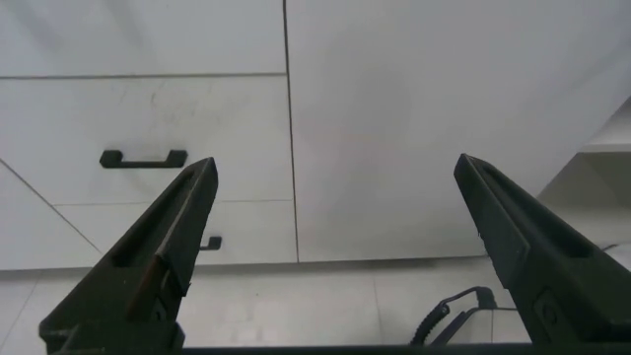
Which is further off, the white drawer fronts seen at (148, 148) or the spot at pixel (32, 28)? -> the white drawer fronts seen at (148, 148)
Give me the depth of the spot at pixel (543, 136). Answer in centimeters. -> 41.6 cm
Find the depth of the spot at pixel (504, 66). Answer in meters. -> 0.334 m
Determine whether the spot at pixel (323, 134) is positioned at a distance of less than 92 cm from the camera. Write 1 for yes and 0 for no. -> 1
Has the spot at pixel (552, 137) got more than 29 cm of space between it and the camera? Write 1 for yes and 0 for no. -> 1
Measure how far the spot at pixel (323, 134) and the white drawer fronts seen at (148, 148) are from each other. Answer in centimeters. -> 22.2 cm
